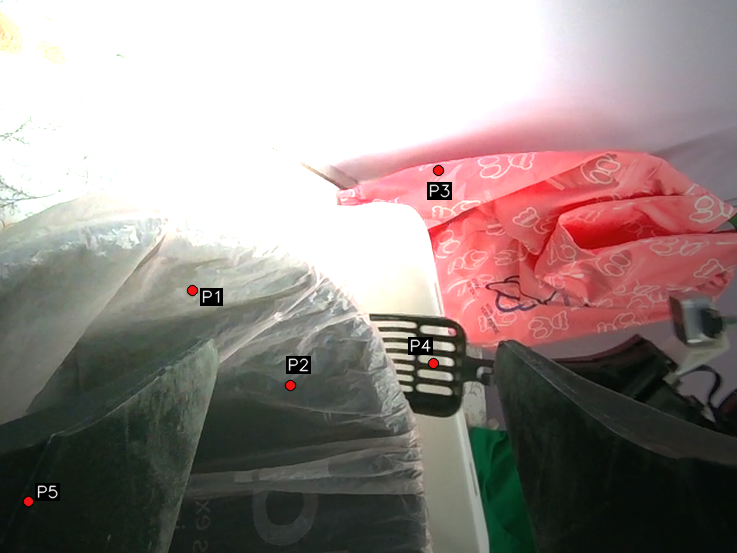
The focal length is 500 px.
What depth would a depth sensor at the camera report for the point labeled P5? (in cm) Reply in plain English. Around 6.5 cm.
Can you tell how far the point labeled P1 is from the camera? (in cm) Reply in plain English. It's 20.2 cm away.
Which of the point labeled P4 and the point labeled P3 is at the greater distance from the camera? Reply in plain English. It would be the point labeled P3.
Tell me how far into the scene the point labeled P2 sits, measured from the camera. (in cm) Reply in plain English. About 25.1 cm.
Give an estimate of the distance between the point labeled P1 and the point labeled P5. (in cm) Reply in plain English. 14.2 cm or so.
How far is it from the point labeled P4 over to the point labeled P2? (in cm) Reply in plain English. Around 26.2 cm, point to point.
